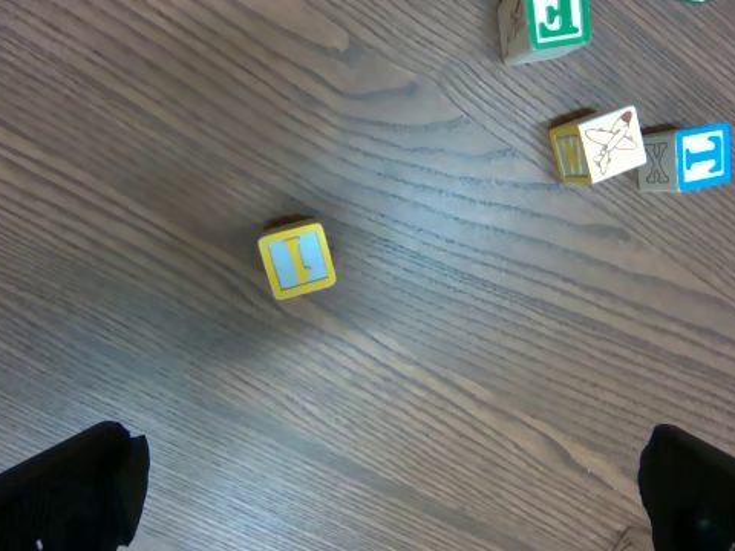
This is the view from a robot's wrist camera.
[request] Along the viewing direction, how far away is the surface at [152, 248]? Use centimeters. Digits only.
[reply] 25
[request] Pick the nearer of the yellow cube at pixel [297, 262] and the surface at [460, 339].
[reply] yellow cube at pixel [297, 262]
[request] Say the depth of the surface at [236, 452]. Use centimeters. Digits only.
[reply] 27
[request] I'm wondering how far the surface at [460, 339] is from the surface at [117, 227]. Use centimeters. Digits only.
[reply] 19
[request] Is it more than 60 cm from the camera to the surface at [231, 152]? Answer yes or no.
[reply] No
